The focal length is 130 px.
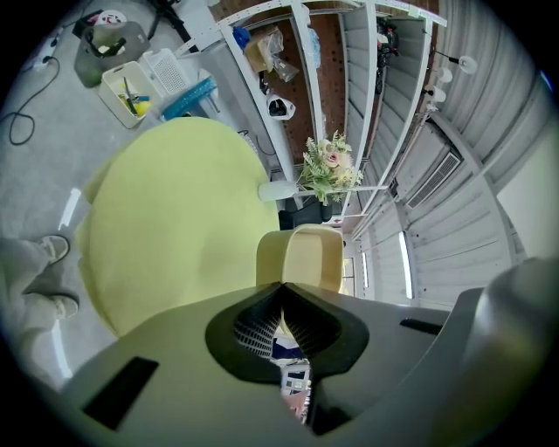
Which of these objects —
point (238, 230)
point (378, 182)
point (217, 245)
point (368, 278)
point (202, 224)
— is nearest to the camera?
point (202, 224)

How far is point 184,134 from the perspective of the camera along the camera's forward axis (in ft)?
0.57

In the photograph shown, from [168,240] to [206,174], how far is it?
0.465 feet

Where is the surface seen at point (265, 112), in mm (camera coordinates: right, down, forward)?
(-128, -932, 930)

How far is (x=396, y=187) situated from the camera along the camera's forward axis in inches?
89.30

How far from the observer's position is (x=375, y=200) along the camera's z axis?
323.0cm

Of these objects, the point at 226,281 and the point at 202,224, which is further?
the point at 226,281

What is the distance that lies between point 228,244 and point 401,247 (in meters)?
3.13

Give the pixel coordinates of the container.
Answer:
(308, 252)

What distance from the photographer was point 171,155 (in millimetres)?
156

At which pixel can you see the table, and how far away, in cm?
(167,228), 15.3 cm

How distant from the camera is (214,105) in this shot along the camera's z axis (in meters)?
0.83

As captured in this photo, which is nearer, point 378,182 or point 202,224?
point 202,224

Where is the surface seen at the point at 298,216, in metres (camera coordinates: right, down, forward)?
(0.262, -0.073, 1.906)

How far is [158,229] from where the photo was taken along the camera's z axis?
14.0cm

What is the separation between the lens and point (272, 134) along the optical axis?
112.2 cm

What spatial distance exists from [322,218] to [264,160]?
4.452 feet

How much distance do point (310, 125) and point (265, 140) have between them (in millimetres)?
705

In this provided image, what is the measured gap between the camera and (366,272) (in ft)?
13.76
